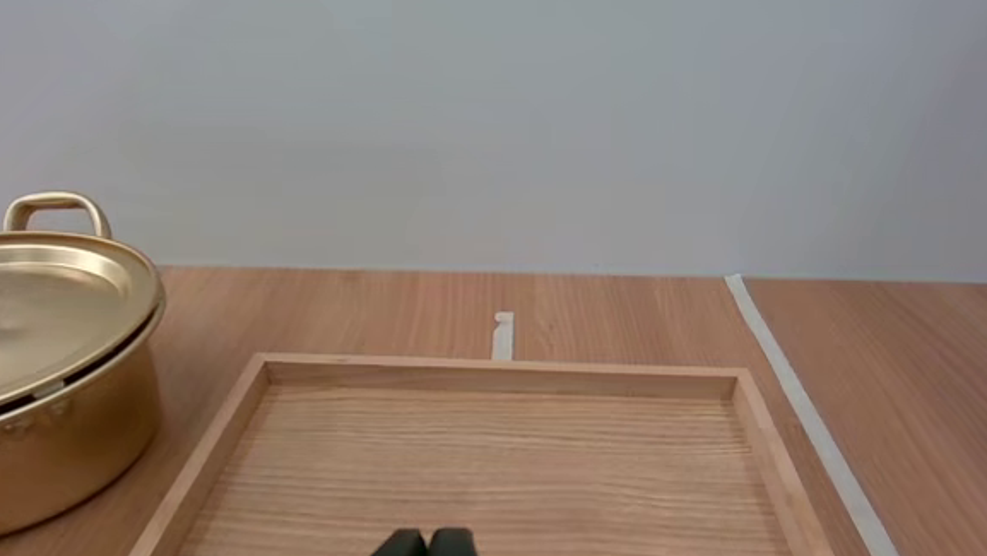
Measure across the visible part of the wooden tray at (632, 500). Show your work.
Actual size ≈ 25.6 cm
Edge pixels: (162, 501), (820, 528)
Size in the image = √((820 − 162)² + (528 − 501)²) = 659 px
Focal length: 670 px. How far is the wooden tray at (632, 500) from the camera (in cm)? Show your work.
Distance = focal length × actual size / size in the image = 670 × 25.6 / 659 = 26.0 cm
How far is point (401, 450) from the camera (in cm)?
31.0
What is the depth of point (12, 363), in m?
0.26
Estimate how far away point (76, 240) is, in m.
0.34
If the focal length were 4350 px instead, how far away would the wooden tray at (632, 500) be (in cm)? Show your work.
Distance = focal length × actual size / size in the image = 4350 × 25.6 / 659 = 169.0 cm
